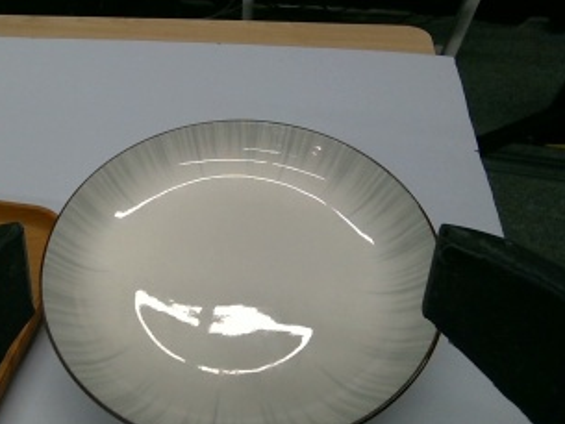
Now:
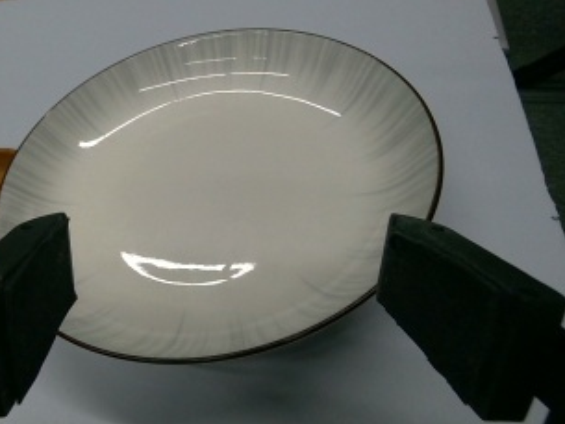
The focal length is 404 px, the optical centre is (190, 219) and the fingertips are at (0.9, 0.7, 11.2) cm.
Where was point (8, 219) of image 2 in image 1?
[50, 287]
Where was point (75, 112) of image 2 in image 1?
[109, 180]
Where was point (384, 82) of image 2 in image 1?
[394, 193]
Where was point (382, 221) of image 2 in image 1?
[398, 320]
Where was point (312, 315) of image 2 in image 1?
[341, 412]
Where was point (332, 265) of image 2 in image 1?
[353, 361]
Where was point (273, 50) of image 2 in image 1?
[294, 146]
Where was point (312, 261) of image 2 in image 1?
[332, 355]
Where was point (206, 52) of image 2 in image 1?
[233, 138]
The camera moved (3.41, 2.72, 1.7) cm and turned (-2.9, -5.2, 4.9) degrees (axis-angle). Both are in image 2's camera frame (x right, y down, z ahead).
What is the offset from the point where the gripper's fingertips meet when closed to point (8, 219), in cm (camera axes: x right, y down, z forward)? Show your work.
Match in image 1: (50, 287)
Lens distortion: small
Corrected for the turn = (50, 287) rotated by (2.9, 5.2, -4.9) degrees = (96, 274)
Disparity in x = 96 - 8 = 88 px
Pixels from centre = 96 - 190 = -94 px
Depth = (focal length * move right - pixels from centre * move ahead) / disparity = (404 * 3.41 - (-94) * 1.7) / 88 = (1377.64 - (-159.8)) / 88 = 1537.44 / 88 = 17.5 cm
Right of the camera = (x - centre x) * depth / focal length = (8 - 190) * 17.5 / 404 = -7.9 cm
Down from the camera = (y - centre y) * depth / focal length = (219 - 219) * 17.5 / 404 = 0.0 cm
Offset = (right, down, depth) - fingertips = (-7.9, 0.0, 17.5) - (0.9, 0.7, 11.2) = (-8.8, -0.7, 6.3) cm
Is that point where the fingertips would close? no
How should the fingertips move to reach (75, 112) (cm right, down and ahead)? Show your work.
Match in image 1: (109, 180)
Lens distortion: small
Corrected for the turn = (109, 180) rotated by (2.9, 5.2, -4.9) degrees = (142, 165)
Disparity in x = 142 - 75 = 67 px
Pixels from centre = 142 - 190 = -48 px
Depth = (focal length * move right - pixels from centre * move ahead) / disparity = (404 * 3.41 - (-48) * 1.7) / 67 = (1377.64 - (-81.6)) / 67 = 1459.24 / 67 = 21.8 cm
Right of the camera = (x - centre x) * depth / focal length = (75 - 190) * 21.8 / 404 = -6.2 cm
Down from the camera = (y - centre y) * depth / focal length = (112 - 219) * 21.8 / 404 = -5.8 cm
Offset = (right, down, depth) - fingertips = (-6.2, -5.8, 21.8) - (0.9, 0.7, 11.2) = (-7.1, -6.5, 10.6) cm
Is that point where the fingertips would close? no
